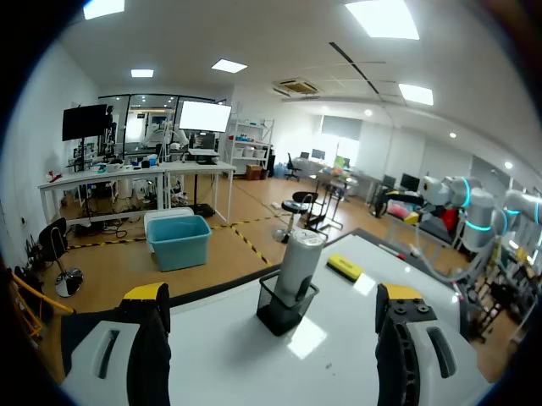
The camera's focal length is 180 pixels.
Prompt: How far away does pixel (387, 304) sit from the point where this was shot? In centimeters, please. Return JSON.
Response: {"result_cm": 6.3}

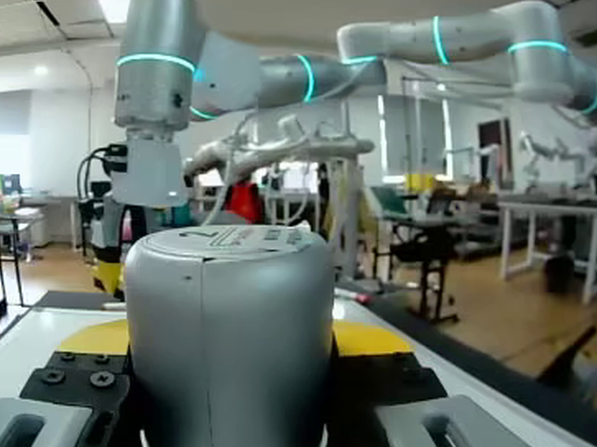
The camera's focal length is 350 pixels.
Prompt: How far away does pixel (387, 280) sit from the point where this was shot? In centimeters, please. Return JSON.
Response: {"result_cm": 276.0}

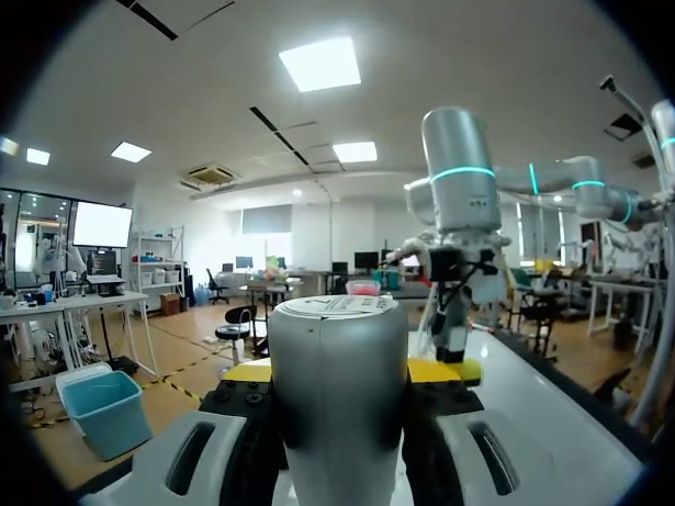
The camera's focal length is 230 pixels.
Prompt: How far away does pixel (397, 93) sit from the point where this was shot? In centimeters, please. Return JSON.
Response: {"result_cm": 189.2}

